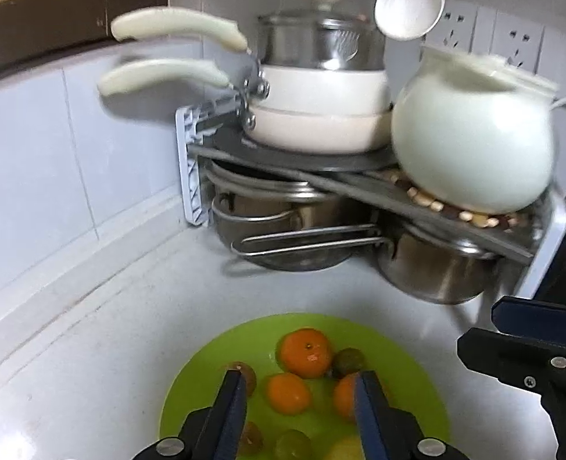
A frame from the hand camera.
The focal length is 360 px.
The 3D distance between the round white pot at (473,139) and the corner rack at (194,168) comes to 31.5 cm.
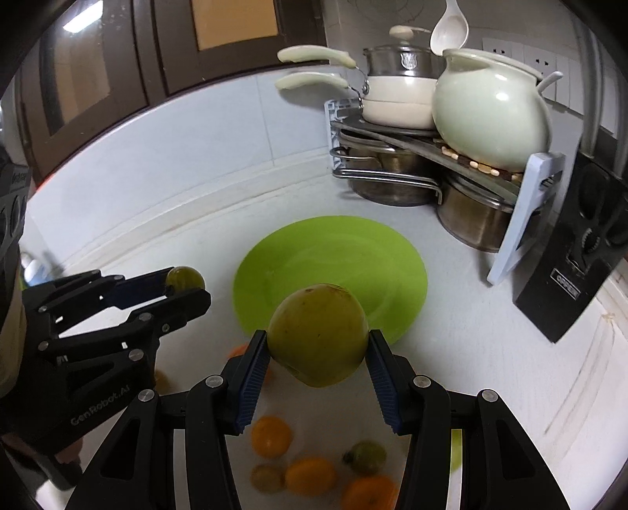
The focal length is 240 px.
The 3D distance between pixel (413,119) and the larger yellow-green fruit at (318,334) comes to 33.5 cm.
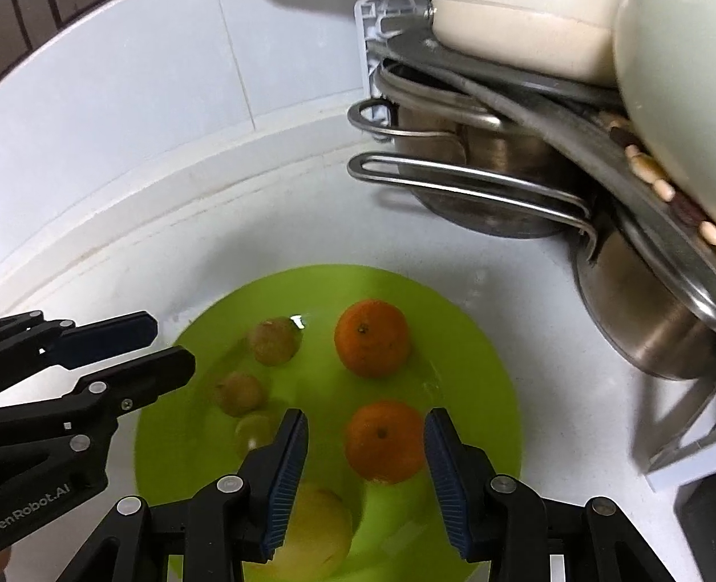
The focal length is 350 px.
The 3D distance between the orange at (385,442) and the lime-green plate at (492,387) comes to 6.7 cm.
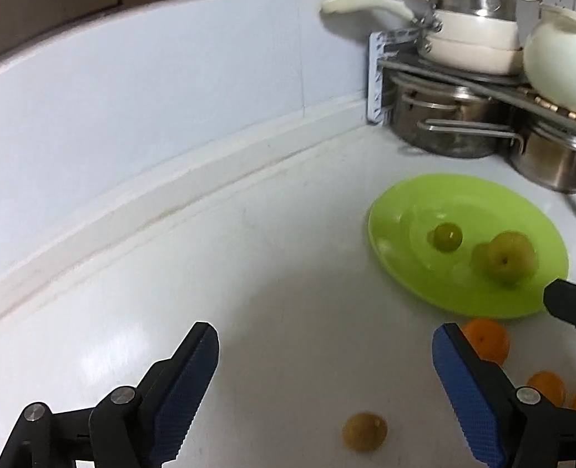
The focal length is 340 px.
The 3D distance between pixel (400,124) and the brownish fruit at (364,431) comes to 44.8 cm.
